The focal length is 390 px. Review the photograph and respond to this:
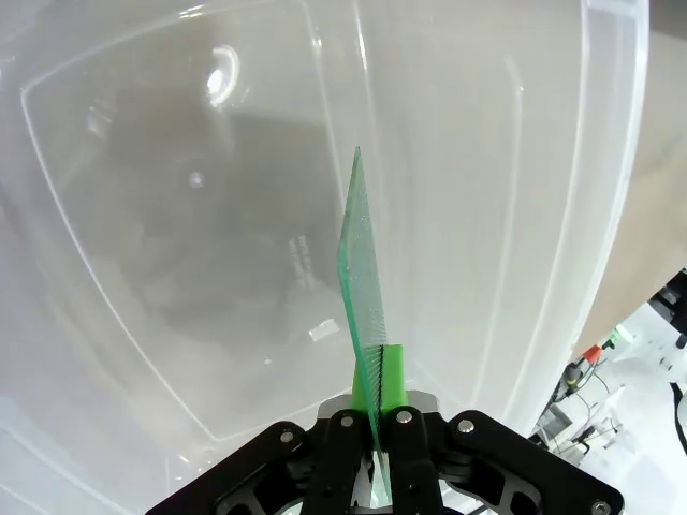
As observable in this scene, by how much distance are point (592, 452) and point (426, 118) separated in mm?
1222

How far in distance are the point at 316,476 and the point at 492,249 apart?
10.9cm

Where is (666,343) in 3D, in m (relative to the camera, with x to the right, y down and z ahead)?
(0.751, 0.188, 0.672)

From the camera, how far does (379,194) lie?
0.182 metres

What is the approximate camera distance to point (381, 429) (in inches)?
4.13

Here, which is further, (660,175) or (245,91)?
(660,175)

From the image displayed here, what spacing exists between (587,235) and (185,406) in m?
0.218

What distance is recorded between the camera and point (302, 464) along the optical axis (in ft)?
0.313

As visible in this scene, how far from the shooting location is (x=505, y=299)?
15.1cm

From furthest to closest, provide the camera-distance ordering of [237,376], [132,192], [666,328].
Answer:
[666,328] > [237,376] > [132,192]

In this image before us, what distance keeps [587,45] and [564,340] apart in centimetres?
10.2

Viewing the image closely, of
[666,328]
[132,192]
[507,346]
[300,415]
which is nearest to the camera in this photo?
[132,192]

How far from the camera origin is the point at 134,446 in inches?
7.96

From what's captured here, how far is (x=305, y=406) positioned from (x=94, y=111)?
216 millimetres

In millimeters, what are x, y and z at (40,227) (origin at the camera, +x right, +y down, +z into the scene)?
(-122, -14, 122)

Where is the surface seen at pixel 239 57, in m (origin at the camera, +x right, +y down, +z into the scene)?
(-0.038, -0.075, 0.125)

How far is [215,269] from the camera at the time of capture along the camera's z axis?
0.169 m

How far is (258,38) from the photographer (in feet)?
0.404

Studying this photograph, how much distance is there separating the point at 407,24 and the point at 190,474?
303mm

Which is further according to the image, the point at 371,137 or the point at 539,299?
the point at 371,137

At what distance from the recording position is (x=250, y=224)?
16.5 centimetres

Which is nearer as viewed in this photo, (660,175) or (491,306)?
(491,306)

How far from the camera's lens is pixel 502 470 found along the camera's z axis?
3.25 inches
